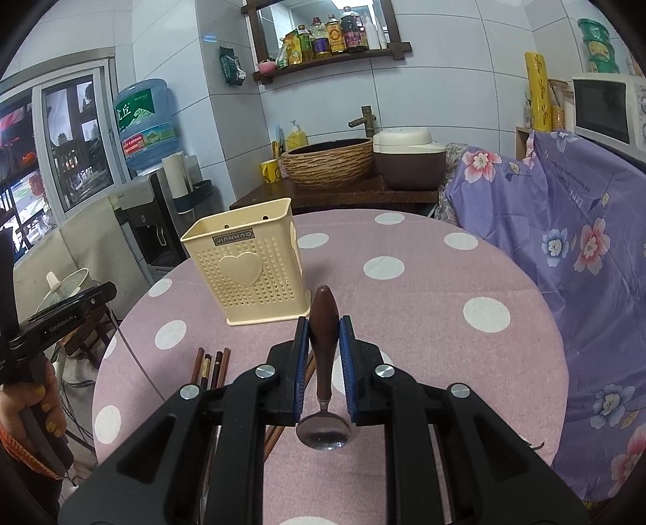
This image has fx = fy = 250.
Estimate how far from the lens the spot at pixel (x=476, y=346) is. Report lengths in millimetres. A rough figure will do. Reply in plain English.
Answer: From where the picture was taken, the spot at pixel (x=476, y=346) is about 243 millimeters away.
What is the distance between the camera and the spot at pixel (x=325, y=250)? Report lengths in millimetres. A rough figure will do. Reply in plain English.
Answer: The z-distance from the camera to the spot at pixel (x=325, y=250) is 497 millimeters.
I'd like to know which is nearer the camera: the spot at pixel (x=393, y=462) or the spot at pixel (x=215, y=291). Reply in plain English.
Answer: Depth-wise, of the spot at pixel (x=393, y=462) and the spot at pixel (x=215, y=291), the nearer is the spot at pixel (x=393, y=462).
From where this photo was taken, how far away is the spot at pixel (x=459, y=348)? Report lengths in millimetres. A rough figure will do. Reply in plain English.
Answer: The spot at pixel (x=459, y=348) lies at roughly 249 millimeters from the camera.
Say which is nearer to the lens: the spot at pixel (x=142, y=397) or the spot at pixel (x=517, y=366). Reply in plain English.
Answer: Of the spot at pixel (x=142, y=397) and the spot at pixel (x=517, y=366), the one in front from the camera's view is the spot at pixel (x=517, y=366).
